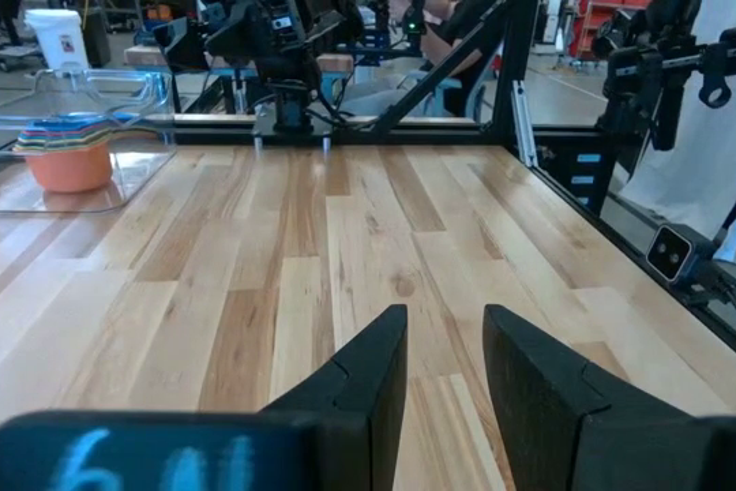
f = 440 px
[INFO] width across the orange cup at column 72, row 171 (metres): 0.051
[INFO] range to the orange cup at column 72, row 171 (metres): 0.504
